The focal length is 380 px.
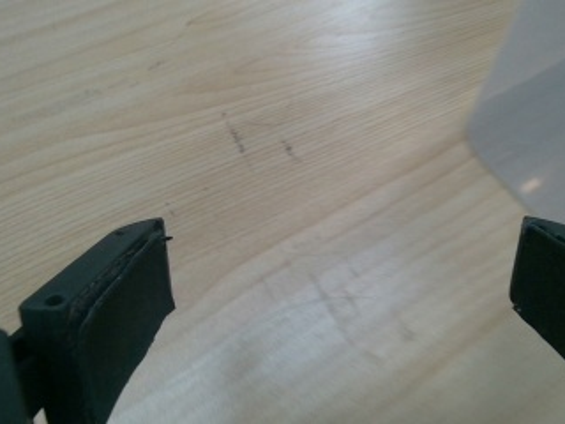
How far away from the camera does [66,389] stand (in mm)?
62

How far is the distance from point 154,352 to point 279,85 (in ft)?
0.474

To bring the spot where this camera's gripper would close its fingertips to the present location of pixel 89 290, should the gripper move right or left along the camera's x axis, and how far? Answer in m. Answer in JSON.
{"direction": "left", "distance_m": 0.047}

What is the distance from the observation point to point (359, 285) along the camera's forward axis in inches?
6.02

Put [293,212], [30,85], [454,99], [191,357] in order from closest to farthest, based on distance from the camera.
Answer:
[191,357] → [293,212] → [454,99] → [30,85]

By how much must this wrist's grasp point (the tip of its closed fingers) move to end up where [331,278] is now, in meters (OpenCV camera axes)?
(0.005, 0.020, 0.043)

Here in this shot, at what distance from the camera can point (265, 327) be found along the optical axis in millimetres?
147

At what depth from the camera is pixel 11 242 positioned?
0.172m

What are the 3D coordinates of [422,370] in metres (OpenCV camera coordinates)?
(0.051, 0.057, 0.136)

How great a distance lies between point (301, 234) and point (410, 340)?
0.198ft

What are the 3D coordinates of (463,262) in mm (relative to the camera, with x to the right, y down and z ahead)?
(75, 21, 154)

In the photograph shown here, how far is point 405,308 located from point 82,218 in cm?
14.5

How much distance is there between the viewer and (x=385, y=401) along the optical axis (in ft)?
0.433

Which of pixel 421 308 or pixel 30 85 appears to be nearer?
pixel 421 308

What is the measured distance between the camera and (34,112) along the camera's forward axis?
0.208m

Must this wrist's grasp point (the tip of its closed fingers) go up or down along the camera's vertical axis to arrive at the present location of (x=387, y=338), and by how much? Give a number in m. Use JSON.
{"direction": "down", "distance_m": 0.041}

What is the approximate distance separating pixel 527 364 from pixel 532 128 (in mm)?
115

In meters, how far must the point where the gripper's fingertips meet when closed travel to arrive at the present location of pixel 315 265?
0.049

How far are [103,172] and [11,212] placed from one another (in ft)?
0.143

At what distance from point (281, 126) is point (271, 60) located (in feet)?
0.160

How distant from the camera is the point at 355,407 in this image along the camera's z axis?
0.432 ft

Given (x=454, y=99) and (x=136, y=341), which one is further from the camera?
(x=454, y=99)

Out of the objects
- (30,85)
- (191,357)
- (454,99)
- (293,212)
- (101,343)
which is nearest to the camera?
(101,343)

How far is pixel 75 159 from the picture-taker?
0.629 feet

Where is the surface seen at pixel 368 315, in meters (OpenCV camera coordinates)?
(0.033, 0.040, 0.147)

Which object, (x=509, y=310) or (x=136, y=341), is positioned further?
(x=509, y=310)

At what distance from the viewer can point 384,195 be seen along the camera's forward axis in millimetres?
172
